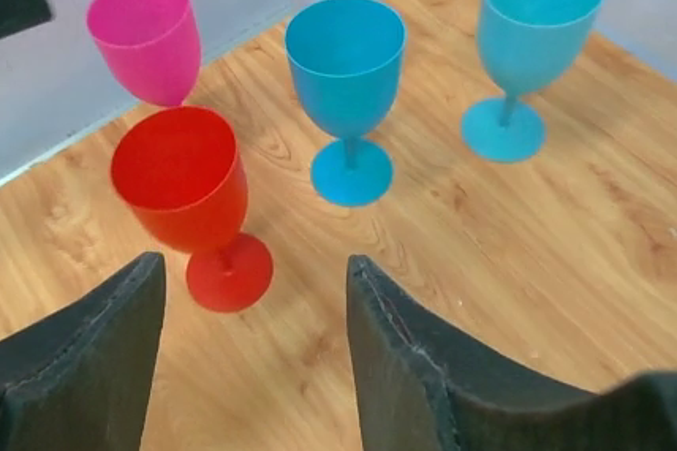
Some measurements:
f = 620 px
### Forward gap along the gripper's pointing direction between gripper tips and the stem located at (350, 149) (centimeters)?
~29.2 centimetres.

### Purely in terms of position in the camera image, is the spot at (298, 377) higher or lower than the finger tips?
Lower.

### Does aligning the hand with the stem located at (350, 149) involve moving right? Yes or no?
Yes.

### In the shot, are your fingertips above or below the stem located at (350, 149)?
Below.

